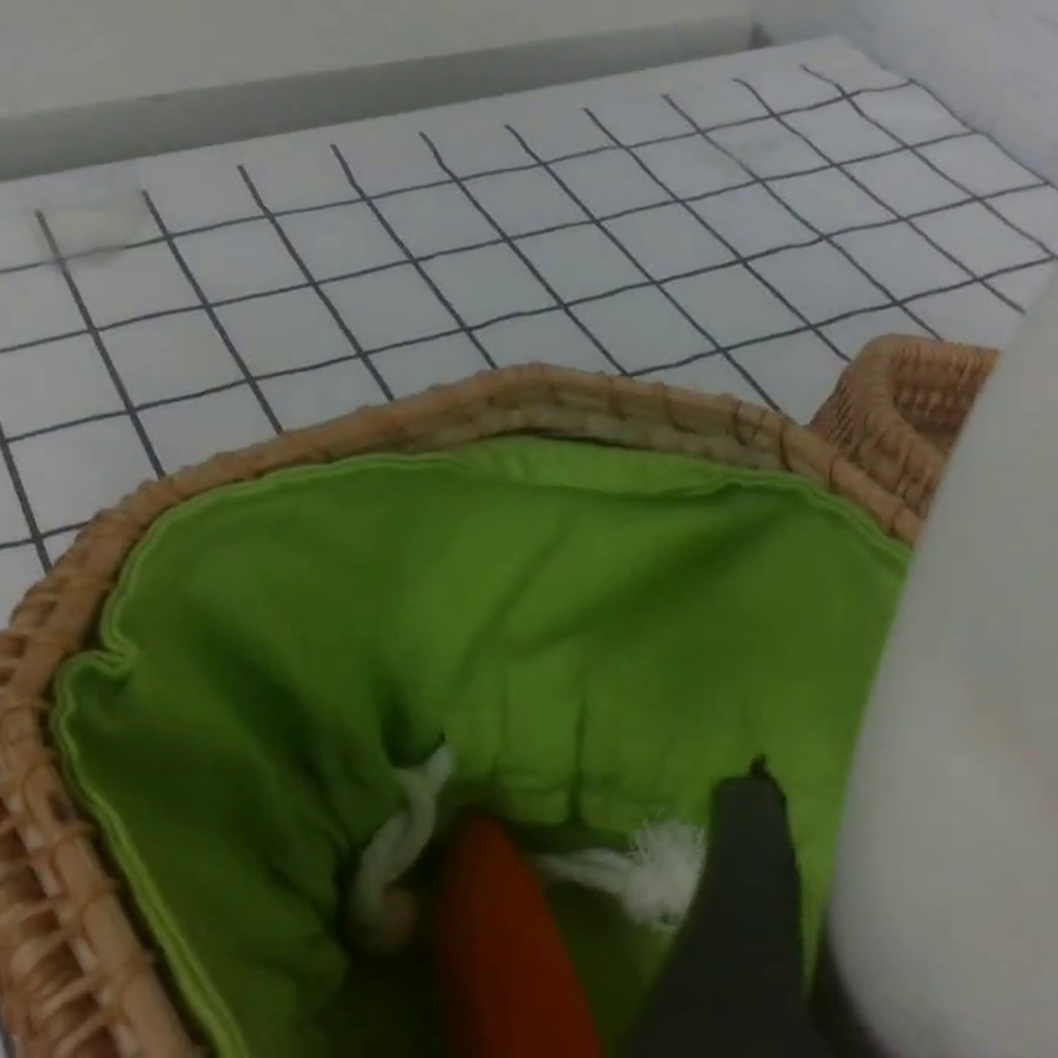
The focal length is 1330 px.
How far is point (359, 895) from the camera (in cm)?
29.7
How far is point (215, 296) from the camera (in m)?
0.57
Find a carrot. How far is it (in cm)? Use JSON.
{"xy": [509, 974], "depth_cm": 28.7}
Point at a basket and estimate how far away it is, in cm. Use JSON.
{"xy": [573, 406], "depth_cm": 29.9}
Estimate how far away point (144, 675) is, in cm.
24.2
